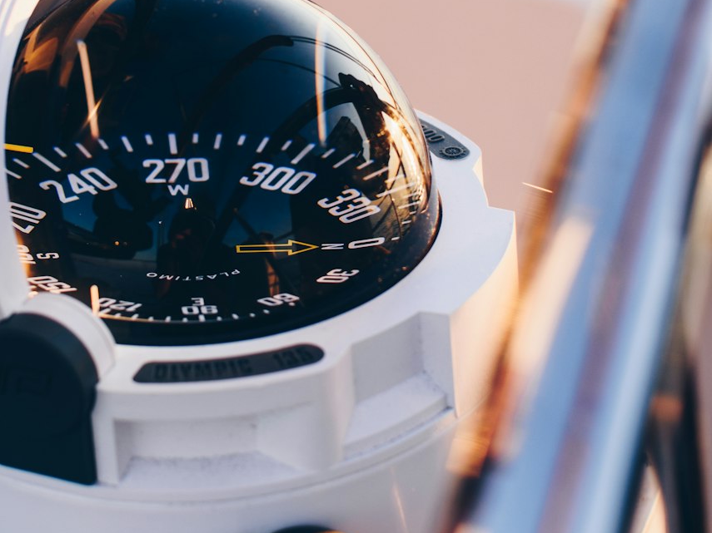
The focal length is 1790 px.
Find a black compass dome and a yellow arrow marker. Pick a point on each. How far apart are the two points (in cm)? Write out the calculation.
Black compass dome: pixel (211, 156), depth: about 54.6 cm
Yellow arrow marker: pixel (276, 249), depth: about 54.6 cm
Difference in the image plane: about 3.4 cm
Depth difference = 54.6 - 54.6 = 0.0 cm
Total distance = sqrt(difference in the image plane^2 + depth difference^2) = sqrt(3.4^2 + 0.0^2) = 3.4 cm
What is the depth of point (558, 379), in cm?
34.2
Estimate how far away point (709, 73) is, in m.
0.350
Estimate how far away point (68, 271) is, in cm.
55.3
